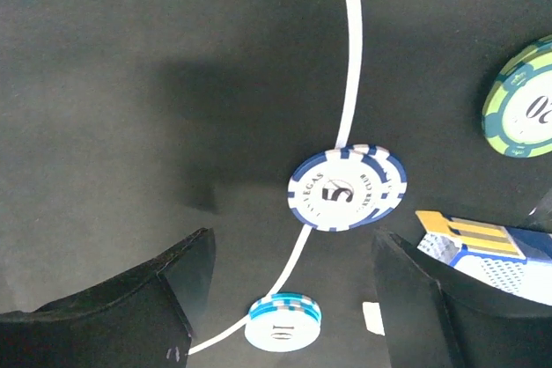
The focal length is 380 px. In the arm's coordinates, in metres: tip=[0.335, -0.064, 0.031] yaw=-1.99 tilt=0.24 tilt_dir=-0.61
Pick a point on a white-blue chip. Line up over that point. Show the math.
White-blue chip: pixel (336, 183)
Spot straight below the gripper: (291, 214)
Gap right in the picture: about 0.019 m
Gap up in the picture: about 0.015 m
Picture right, in the arm's axes = (cos(yaw), sin(yaw)) = (cos(-1.99), sin(-1.99)) = (-0.407, -0.913)
Picture up, in the arm's axes = (-sin(yaw), cos(yaw)) = (0.913, -0.407)
Move = gap right * picture right + gap up * picture up = 0.019 * (-0.407, -0.913) + 0.015 * (0.913, -0.407) = (0.006, -0.023) m
New position = tip + move = (0.335, -0.064) + (0.006, -0.023) = (0.341, -0.087) m
Length of the move = sqrt(0.006^2 + (-0.023)^2) = 0.024 m
Lined up already (within 0.02 m)? 0.024 >= 0.02, so no
